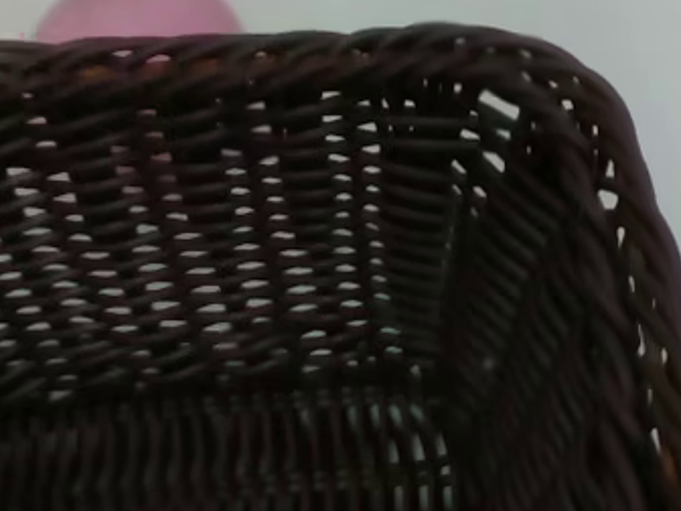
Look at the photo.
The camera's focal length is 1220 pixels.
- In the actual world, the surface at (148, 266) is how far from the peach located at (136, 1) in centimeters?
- 16.0 cm
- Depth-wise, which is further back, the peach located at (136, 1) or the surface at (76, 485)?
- the peach located at (136, 1)
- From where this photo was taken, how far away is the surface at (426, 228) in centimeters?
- 33.0 cm
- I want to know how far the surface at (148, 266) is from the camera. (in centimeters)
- 34.1 cm
